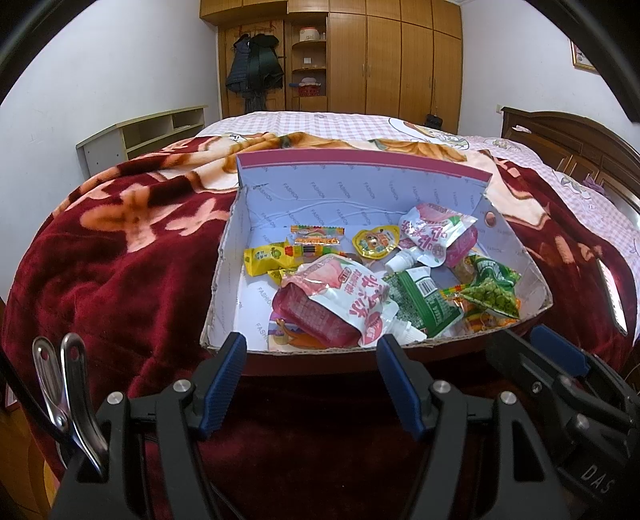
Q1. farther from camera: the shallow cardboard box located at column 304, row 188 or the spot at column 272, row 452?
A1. the shallow cardboard box located at column 304, row 188

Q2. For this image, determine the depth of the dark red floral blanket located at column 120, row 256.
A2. about 23.3 cm

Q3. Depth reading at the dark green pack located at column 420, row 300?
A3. about 16.4 cm

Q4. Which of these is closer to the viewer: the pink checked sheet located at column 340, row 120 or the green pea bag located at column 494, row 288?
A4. the green pea bag

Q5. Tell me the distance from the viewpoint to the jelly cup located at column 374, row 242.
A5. about 22.1 cm

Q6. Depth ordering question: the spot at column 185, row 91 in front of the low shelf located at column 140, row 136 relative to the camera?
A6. no

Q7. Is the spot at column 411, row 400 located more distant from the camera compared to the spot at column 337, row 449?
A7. no

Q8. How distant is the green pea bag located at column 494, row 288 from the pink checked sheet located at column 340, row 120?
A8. about 90.5 cm

